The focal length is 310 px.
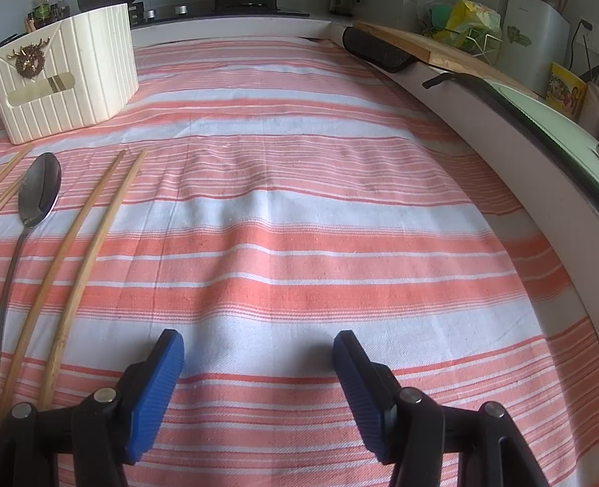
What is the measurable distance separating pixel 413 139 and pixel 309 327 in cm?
21.4

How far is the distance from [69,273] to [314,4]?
4.201 feet

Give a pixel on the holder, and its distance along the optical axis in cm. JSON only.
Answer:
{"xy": [64, 71], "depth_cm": 19.0}

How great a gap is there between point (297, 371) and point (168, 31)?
2.358ft

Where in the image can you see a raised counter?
(509,121)

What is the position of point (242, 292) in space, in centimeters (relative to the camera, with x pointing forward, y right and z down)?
(12.9, -2.5, 2.1)

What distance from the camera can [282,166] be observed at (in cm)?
20.2

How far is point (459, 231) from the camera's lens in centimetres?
17.9

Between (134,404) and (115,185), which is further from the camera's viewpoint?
(115,185)

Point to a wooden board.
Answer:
[435, 45]

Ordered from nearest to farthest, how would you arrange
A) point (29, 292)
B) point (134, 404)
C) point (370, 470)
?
point (134, 404) → point (370, 470) → point (29, 292)

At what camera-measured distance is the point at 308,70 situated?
379 millimetres

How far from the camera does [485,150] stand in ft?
0.763

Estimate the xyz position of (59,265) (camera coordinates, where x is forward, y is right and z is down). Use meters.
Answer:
(0.129, -0.131, 0.011)

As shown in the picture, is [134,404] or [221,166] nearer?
[134,404]

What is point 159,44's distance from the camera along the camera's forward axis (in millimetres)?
524

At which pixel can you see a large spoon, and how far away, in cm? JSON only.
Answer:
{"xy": [29, 222], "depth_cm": 14.3}

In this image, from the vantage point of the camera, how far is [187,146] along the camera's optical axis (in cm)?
21.3

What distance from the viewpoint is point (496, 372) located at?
0.377 ft

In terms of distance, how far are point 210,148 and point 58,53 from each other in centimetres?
19.2

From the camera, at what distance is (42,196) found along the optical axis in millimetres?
152
